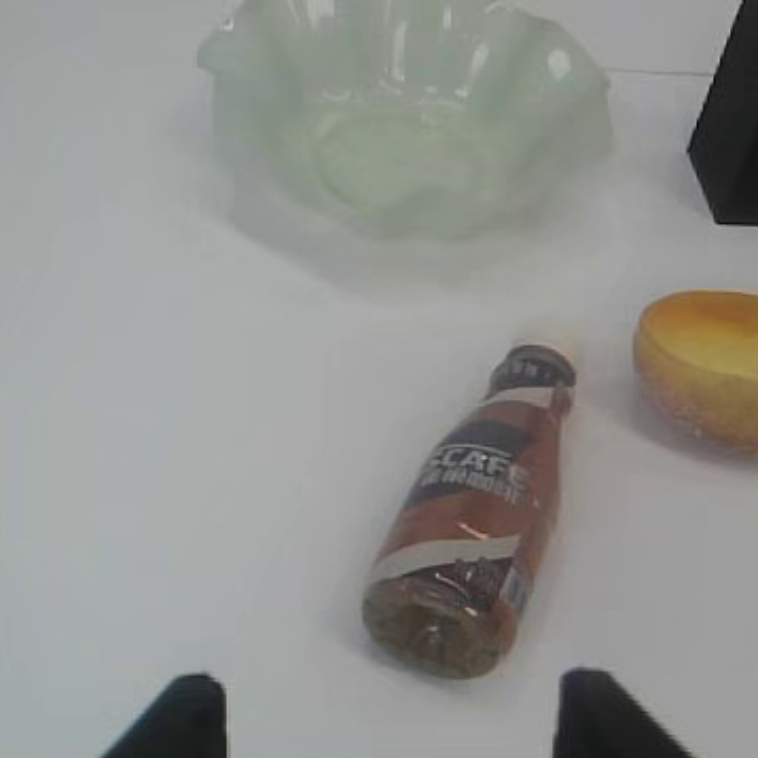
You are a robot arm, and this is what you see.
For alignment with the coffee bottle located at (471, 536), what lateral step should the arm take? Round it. 0.03 metres right
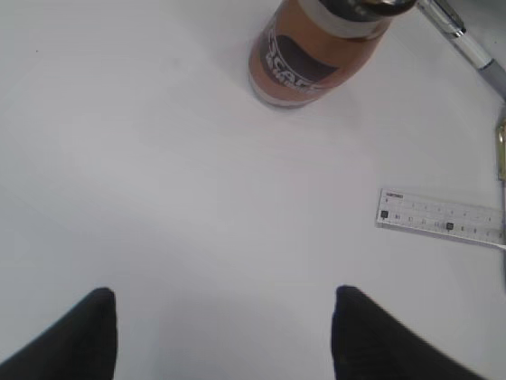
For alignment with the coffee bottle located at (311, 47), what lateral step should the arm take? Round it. 0.04 metres right
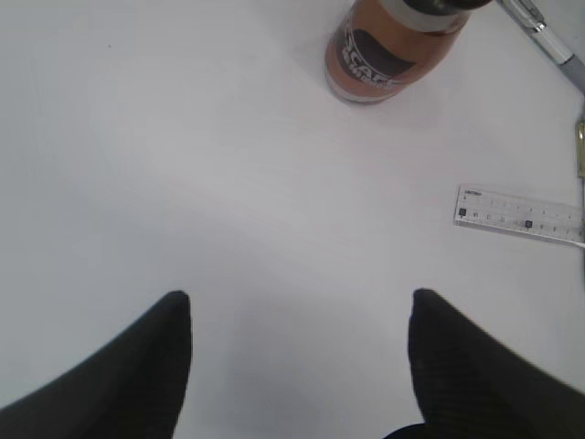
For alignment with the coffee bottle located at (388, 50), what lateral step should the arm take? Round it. 0.04 metres right
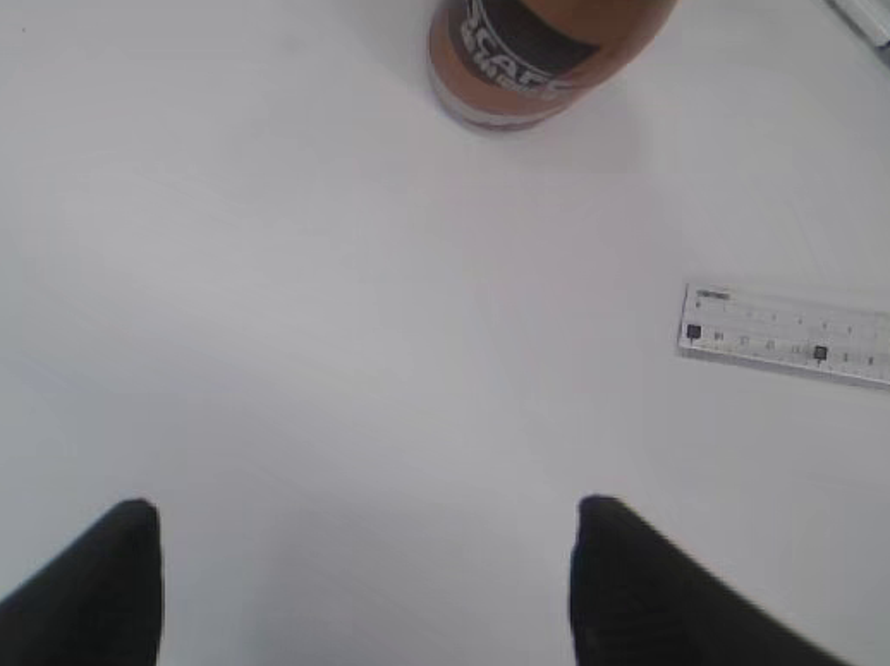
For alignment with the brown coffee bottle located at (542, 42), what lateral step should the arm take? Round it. 0.05 metres right
